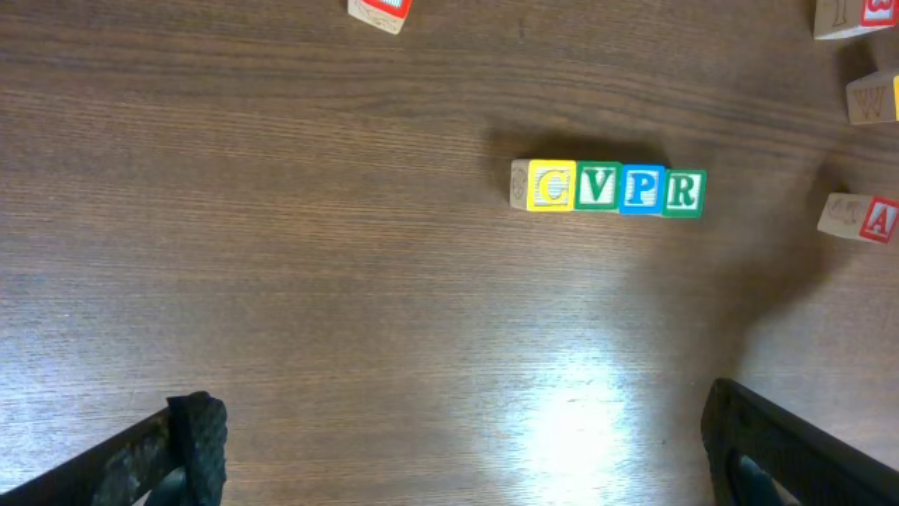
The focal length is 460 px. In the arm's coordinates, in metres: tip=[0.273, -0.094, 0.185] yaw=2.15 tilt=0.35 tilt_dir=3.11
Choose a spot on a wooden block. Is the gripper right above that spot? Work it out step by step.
Wooden block: at (873, 92)
Spot straight below the gripper: (381, 255)
Gap right in the image ≈ 0.343 m
Gap up in the image ≈ 0.112 m
Image right, in the arm's axes = (cos(yaw), sin(yaw)) = (cos(2.15), sin(2.15)) = (-0.547, 0.837)
Image up, in the arm's axes = (-sin(yaw), cos(yaw)) = (-0.837, -0.547)
Move = gap right · image right + gap up · image up = 0.343 · (-0.547, 0.837) + 0.112 · (-0.837, -0.547) = (-0.281, 0.226) m
New position = tip + move = (0.273, -0.094) + (-0.281, 0.226) = (-0.008, 0.132) m
Distance to move = √((-0.281)² + 0.226²) = 0.361 m
Lined up (within 0.02 m)? 0.361 ≥ 0.02, so no
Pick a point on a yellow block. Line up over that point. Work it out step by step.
Yellow block: at (551, 173)
Spot straight below the gripper: (381, 255)
Gap right in the image ≈ 0.097 m
Gap up in the image ≈ 0.051 m
Image right, in the arm's axes = (cos(yaw), sin(yaw)) = (cos(2.15), sin(2.15)) = (-0.547, 0.837)
Image up, in the arm's axes = (-sin(yaw), cos(yaw)) = (-0.837, -0.547)
Move = gap right · image right + gap up · image up = 0.097 · (-0.547, 0.837) + 0.051 · (-0.837, -0.547) = (-0.096, 0.053) m
New position = tip + move = (0.273, -0.094) + (-0.096, 0.053) = (0.177, -0.041) m
Distance to move = √((-0.096)² + 0.053²) = 0.110 m
Already lined up (within 0.02 m)? 0.110 ≥ 0.02, so no
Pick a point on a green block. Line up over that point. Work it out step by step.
Green block: at (597, 187)
Spot straight below the gripper: (381, 255)
Gap right in the image ≈ 0.128 m
Gap up in the image ≈ 0.044 m
Image right, in the arm's axes = (cos(yaw), sin(yaw)) = (cos(2.15), sin(2.15)) = (-0.547, 0.837)
Image up, in the arm's axes = (-sin(yaw), cos(yaw)) = (-0.837, -0.547)
Move = gap right · image right + gap up · image up = 0.128 · (-0.547, 0.837) + 0.044 · (-0.837, -0.547) = (-0.107, 0.083) m
New position = tip + move = (0.273, -0.094) + (-0.107, 0.083) = (0.166, -0.011) m
Distance to move = √((-0.107)² + 0.083²) = 0.135 m
Already lined up (within 0.02 m)? 0.135 ≥ 0.02, so no
